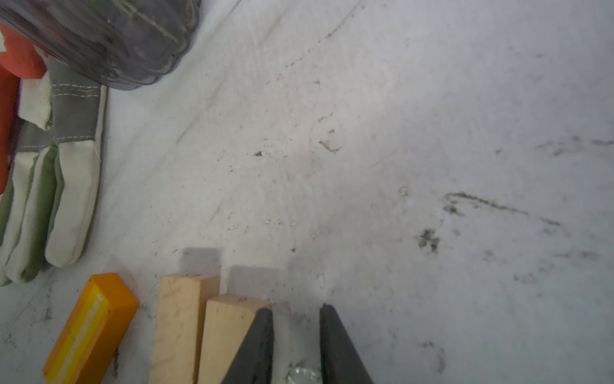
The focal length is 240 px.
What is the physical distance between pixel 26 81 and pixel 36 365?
206 millimetres

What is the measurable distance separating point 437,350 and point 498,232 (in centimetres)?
4.5

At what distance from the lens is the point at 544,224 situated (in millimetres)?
86

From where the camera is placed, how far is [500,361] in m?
0.084

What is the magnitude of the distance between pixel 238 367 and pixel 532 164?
0.115m

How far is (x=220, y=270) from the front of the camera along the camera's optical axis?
11.9 centimetres

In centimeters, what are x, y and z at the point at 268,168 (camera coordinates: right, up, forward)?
(-2.0, 1.1, 12.0)

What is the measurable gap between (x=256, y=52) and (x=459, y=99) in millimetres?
105

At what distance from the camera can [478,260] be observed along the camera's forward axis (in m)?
0.089

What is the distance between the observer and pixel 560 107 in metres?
0.089

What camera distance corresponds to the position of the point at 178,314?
0.106 metres

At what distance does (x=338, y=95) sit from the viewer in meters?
0.114

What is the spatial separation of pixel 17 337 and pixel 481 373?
10.84 inches

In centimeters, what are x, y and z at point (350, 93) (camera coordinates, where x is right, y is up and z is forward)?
(2.0, 4.4, 11.3)

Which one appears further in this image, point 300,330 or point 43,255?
point 43,255

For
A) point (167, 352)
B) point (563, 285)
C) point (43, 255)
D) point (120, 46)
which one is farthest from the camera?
point (43, 255)

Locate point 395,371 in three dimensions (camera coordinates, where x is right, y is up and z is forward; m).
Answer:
(0.032, -0.061, 0.092)

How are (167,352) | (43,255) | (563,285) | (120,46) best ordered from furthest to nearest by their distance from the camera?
1. (43,255)
2. (120,46)
3. (167,352)
4. (563,285)

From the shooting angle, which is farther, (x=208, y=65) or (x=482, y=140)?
(x=208, y=65)

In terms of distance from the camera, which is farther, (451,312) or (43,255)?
(43,255)

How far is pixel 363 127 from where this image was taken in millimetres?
109

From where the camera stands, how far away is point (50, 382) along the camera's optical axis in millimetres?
123

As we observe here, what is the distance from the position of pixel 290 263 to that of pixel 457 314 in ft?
0.213
